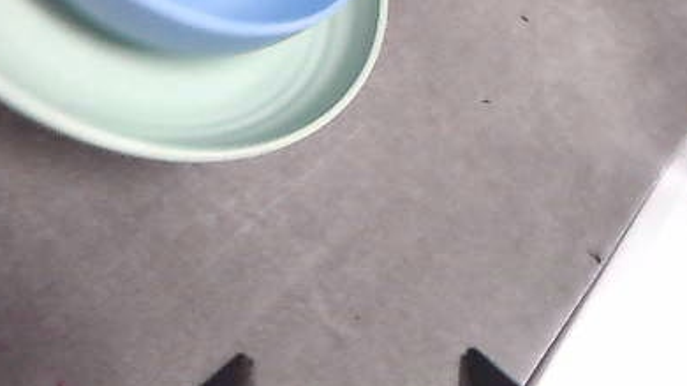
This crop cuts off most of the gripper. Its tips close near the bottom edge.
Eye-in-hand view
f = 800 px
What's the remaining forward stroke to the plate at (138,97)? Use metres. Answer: 0.233 metres in the pointing direction.
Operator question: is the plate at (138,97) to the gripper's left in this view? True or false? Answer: true
